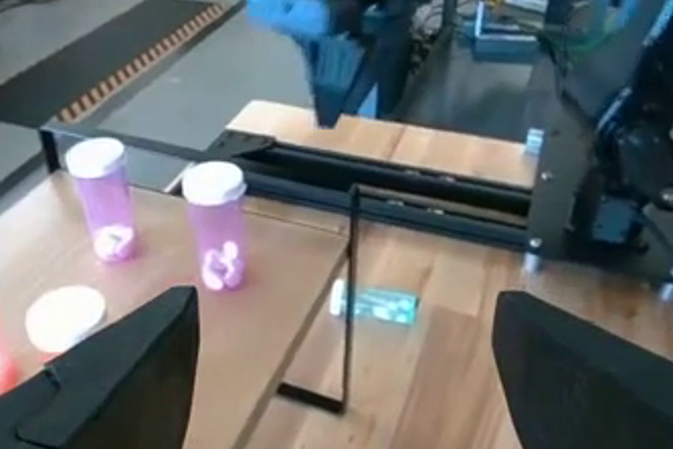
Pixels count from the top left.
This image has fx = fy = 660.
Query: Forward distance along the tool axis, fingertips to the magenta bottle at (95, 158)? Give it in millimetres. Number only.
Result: 210
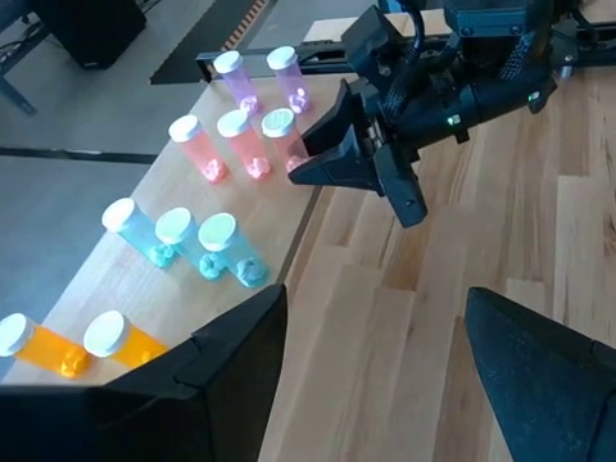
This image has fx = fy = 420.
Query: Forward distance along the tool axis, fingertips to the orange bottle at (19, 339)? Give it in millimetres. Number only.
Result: 124
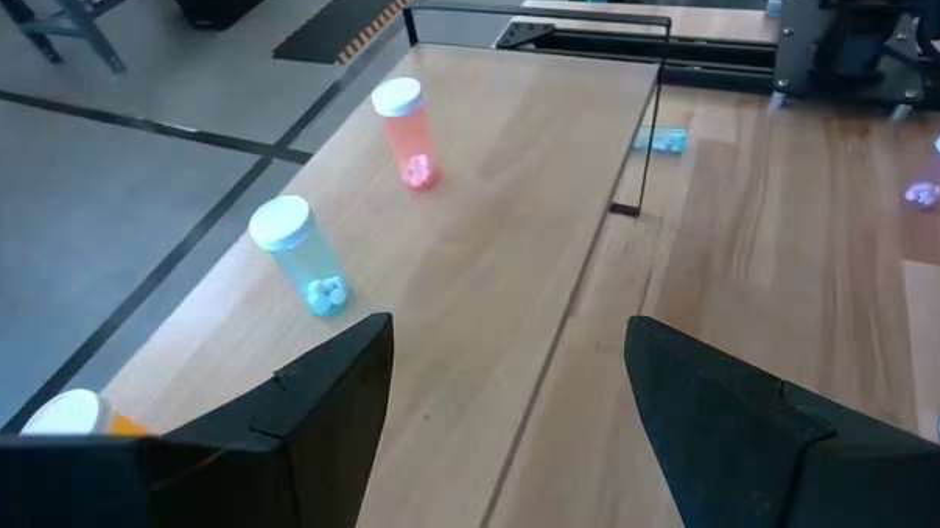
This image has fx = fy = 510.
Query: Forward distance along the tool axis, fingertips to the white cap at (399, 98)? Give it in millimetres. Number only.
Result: 177
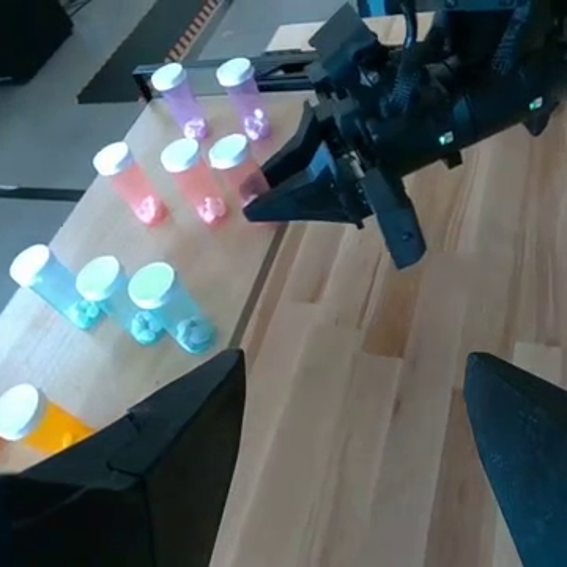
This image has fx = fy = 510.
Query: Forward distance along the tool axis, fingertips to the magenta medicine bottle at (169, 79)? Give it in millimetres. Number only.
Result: 335
